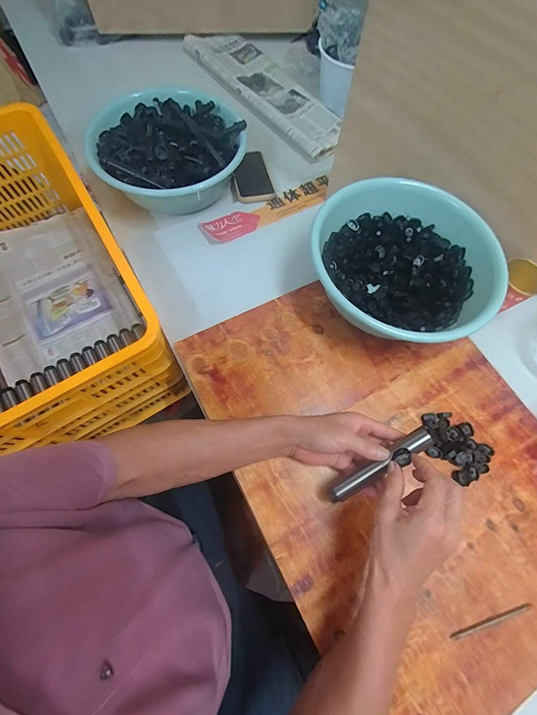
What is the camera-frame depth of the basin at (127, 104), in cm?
62.2
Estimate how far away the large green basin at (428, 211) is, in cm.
50.2
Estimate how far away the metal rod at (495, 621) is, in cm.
38.0
